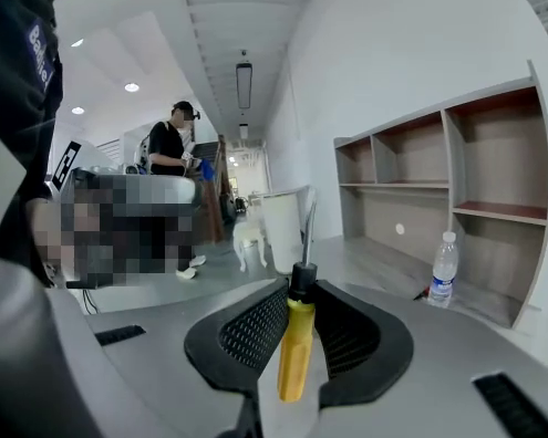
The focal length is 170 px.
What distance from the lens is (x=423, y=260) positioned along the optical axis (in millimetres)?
522

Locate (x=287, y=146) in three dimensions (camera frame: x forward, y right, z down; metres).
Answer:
(2.196, 0.169, -1.016)

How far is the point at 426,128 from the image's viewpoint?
1.234 ft

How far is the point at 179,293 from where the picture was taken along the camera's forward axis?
1356 millimetres

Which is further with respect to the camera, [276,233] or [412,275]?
[276,233]

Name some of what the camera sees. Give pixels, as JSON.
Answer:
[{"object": "screwdriver", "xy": [295, 354]}]

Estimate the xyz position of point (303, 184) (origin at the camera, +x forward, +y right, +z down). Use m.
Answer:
(1.841, 0.336, -0.395)

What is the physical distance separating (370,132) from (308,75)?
1.121 metres

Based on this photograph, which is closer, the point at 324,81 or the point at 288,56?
the point at 324,81

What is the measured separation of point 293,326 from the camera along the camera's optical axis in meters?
0.107

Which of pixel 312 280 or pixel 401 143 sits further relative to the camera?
pixel 401 143

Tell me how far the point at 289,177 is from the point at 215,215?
1.296 metres

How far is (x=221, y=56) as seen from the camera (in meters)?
1.520

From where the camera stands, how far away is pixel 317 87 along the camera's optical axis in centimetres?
106.5

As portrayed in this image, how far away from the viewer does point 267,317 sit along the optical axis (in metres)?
0.088

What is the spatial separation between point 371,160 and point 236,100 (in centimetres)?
294.8

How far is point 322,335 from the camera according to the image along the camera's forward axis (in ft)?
0.309

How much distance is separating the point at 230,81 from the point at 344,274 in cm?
290.2
